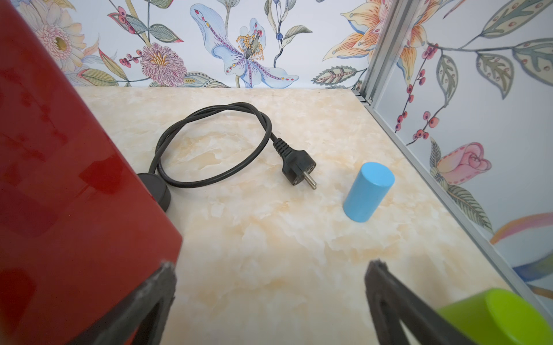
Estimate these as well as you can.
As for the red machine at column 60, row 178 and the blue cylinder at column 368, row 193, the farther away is the blue cylinder.
